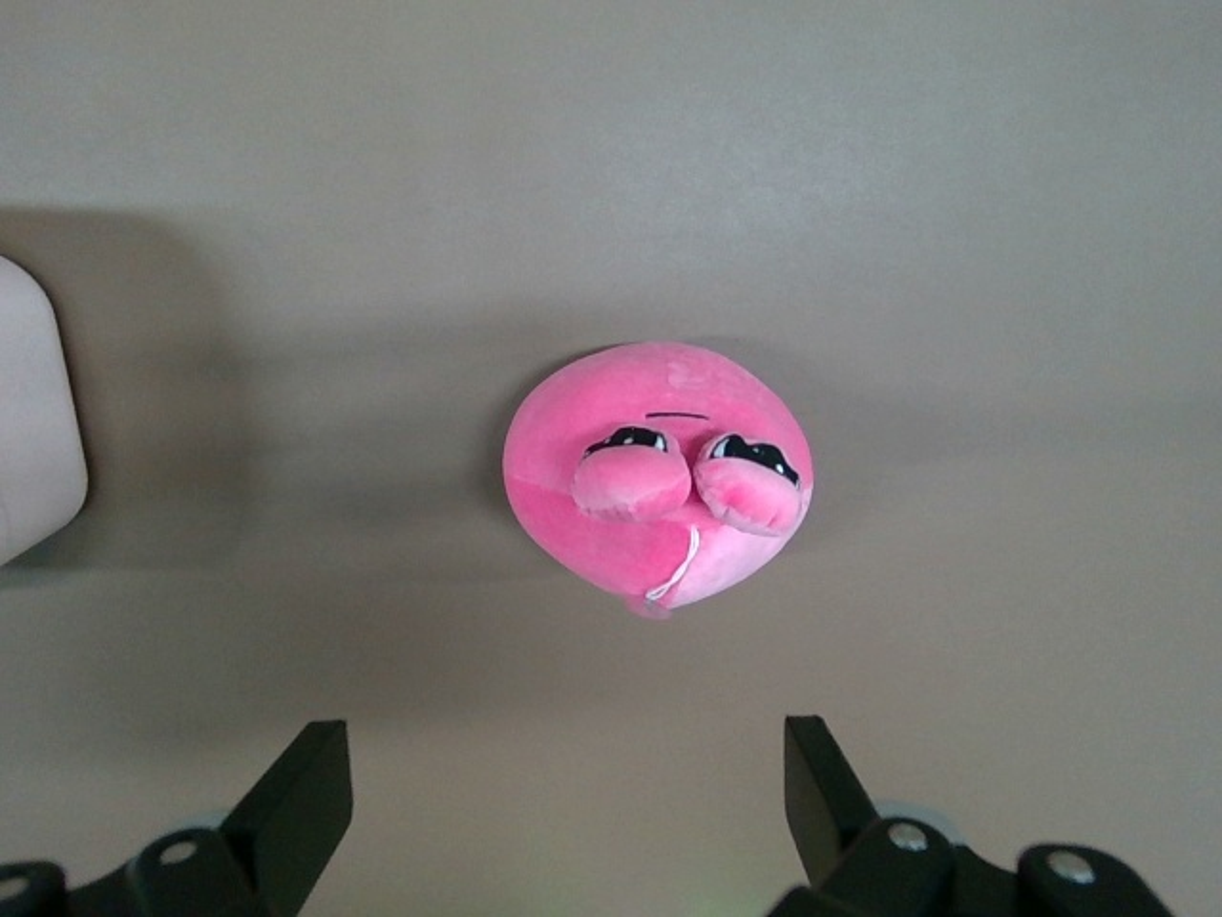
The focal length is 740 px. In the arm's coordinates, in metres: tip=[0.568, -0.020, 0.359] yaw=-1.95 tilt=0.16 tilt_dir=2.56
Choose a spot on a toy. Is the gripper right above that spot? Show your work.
Toy: pixel (659, 469)
Going straight down, the gripper lands at: (599, 489)
Error right in the picture ~ 0.026 m
Error up in the picture ~ 0.009 m
Picture right, in the arm's axes = (cos(yaw), sin(yaw)) = (cos(-1.95), sin(-1.95)) = (-0.370, -0.929)
Picture up, in the arm's axes = (-sin(yaw), cos(yaw)) = (0.929, -0.370)
Move = error right * picture right + error up * picture up = 0.026 * (-0.370, -0.929) + 0.009 * (0.929, -0.370) = (-0.001, -0.027) m
Goal = tip + move = (0.568, -0.020) + (-0.001, -0.027) = (0.567, -0.047) m
Distance to move = sqrt((-0.001)**2 + (-0.027)**2) = 0.027 m
Lined up (within 0.02 m)? 0.027 >= 0.02, so no
